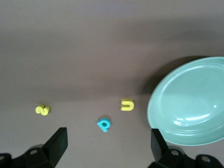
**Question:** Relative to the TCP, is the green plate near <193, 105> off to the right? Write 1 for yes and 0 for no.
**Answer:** 1

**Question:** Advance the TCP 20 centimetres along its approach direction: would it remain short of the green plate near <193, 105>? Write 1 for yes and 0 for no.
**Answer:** 0

